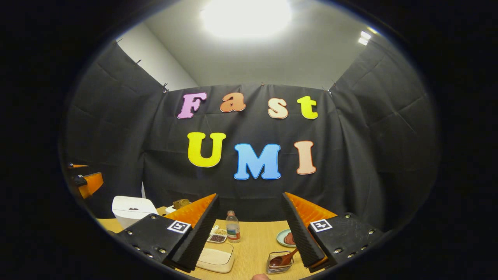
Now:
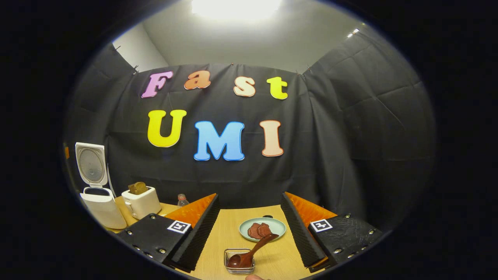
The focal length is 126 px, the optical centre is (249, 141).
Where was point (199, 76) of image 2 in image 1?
[233, 99]
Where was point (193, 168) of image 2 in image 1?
[233, 186]
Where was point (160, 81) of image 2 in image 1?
[195, 103]
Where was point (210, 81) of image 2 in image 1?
[245, 104]
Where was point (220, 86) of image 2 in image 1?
[255, 109]
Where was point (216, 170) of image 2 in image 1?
[255, 187]
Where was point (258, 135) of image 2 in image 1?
[293, 155]
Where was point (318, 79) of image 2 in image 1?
[344, 95]
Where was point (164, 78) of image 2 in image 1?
[198, 100]
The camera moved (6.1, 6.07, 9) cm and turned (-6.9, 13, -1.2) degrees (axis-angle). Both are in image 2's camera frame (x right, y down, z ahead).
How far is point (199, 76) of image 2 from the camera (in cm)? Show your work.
In image 1: (233, 99)
Lens distortion: too large to triangulate
Depth by eye ≈ 89.3 cm
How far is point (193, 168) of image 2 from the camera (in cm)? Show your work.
In image 1: (233, 186)
Lens distortion: too large to triangulate
Depth by eye ≈ 78.5 cm
